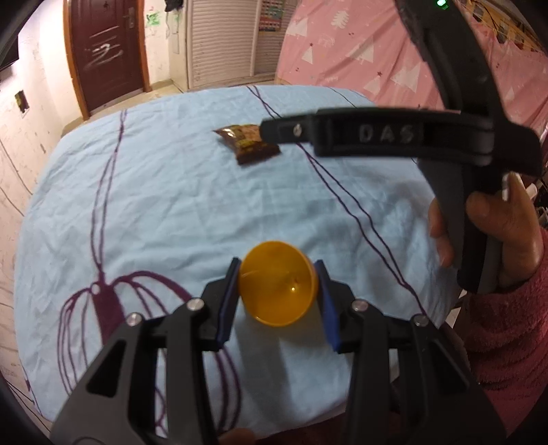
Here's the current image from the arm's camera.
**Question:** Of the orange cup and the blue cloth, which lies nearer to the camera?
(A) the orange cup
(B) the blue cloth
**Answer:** (A) the orange cup

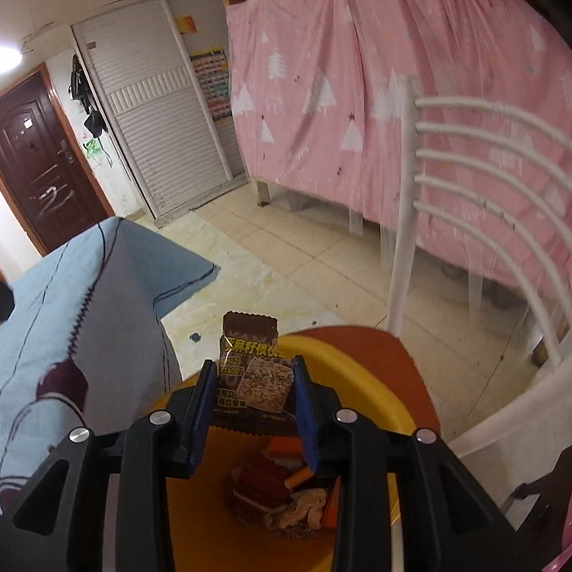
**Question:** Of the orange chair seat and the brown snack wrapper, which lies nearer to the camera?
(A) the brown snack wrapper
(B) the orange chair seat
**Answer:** (A) the brown snack wrapper

